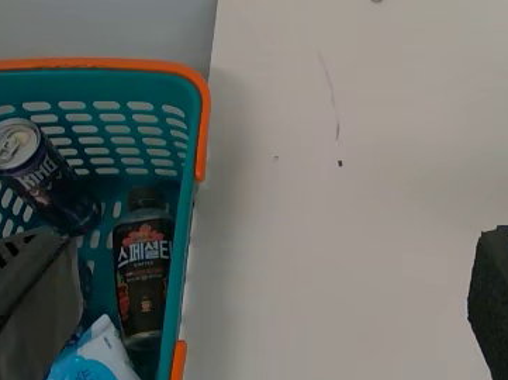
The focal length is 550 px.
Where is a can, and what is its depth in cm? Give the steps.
Position in the image: (17, 152)
Endpoints: (22, 197), (62, 157)
Apparent size = sqrt((62 - 22)^2 + (197 - 157)^2) = 57 px
Physical size: about 5.2 cm
Depth = focal length * physical size / apparent size = 550 * 5.2 / 57 = 50.2 cm
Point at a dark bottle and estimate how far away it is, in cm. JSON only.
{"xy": [145, 231], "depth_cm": 54.2}
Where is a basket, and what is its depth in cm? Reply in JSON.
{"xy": [125, 118], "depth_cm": 54.5}
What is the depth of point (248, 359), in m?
0.422
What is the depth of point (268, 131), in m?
0.512
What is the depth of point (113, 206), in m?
0.627
